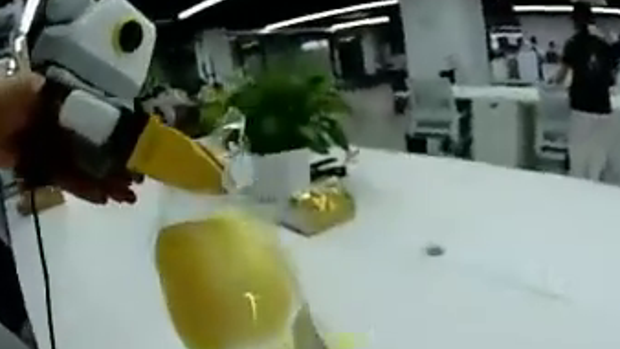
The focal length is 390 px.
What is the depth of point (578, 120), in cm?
193.4
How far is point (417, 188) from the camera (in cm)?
92.0
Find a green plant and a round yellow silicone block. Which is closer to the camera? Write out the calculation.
Green plant: pixel (294, 109), depth ~ 86.6 cm
Round yellow silicone block: pixel (224, 270), depth ~ 17.9 cm
Depths: 17.9 < 86.6
Closer: round yellow silicone block
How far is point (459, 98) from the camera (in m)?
2.939
